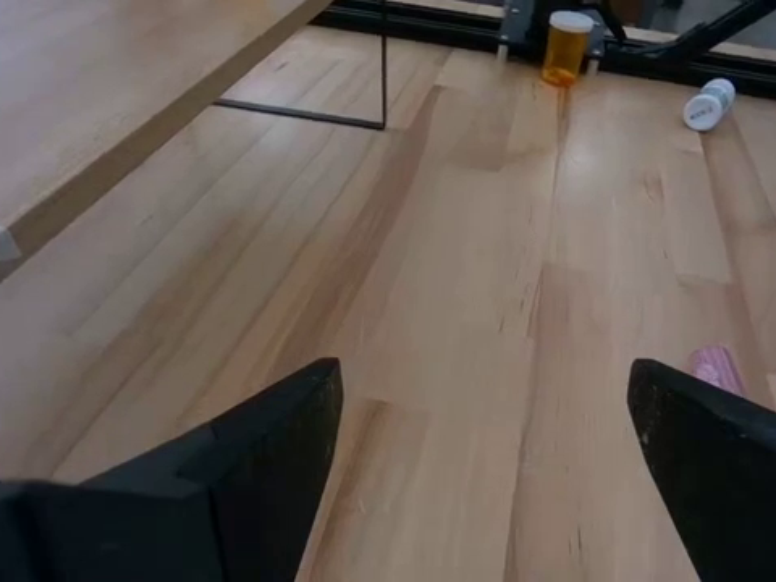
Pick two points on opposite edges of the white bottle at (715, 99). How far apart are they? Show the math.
Actual size ≈ 6.2 cm
Endpoints: (689, 126), (731, 84)
Apparent size = √((731 - 689)² + (126 - 84)²) = 59 px
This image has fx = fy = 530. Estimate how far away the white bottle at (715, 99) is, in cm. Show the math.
Depth = focal length · actual size / apparent size = 530 · 6.2 / 59 = 55.7 cm
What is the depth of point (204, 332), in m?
0.30
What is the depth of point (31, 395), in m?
0.26
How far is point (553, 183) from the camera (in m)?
0.45
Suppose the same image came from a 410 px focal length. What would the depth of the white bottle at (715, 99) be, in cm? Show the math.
Depth = focal length · actual size / apparent size = 410 · 6.2 / 59 = 43.1 cm
